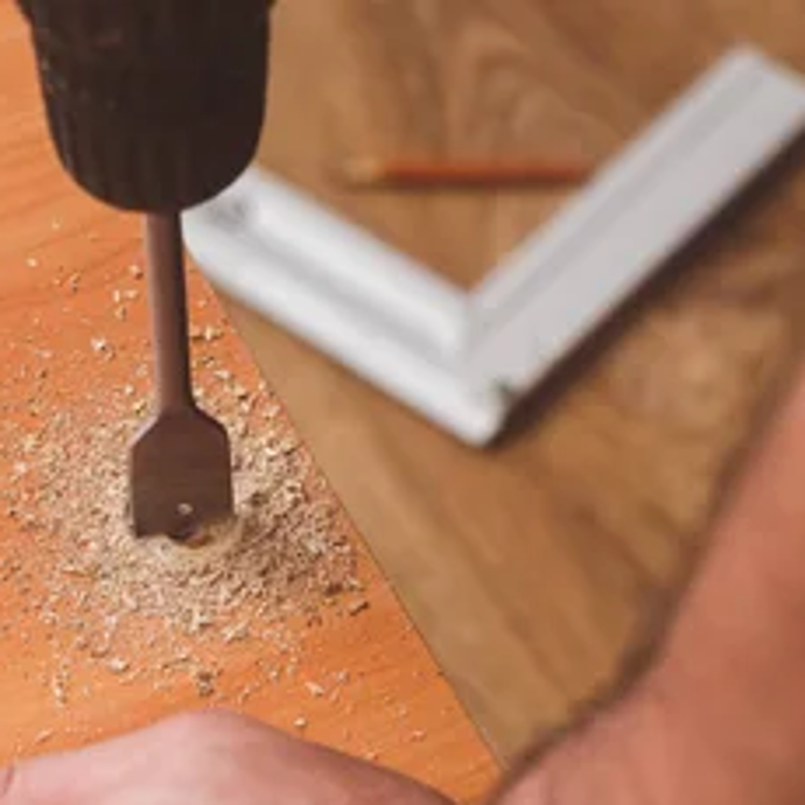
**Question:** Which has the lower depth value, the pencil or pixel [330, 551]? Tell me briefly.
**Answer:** Pixel [330, 551] is closer.

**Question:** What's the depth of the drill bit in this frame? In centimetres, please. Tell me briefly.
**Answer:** It's 75.2 centimetres away.

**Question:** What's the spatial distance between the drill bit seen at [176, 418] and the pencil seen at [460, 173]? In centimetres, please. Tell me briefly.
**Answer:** Looks like 64.1 centimetres.

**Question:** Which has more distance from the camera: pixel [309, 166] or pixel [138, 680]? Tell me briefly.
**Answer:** Probably pixel [309, 166].

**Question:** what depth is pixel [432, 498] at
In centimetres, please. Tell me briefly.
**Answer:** 129.1 centimetres, roughly.

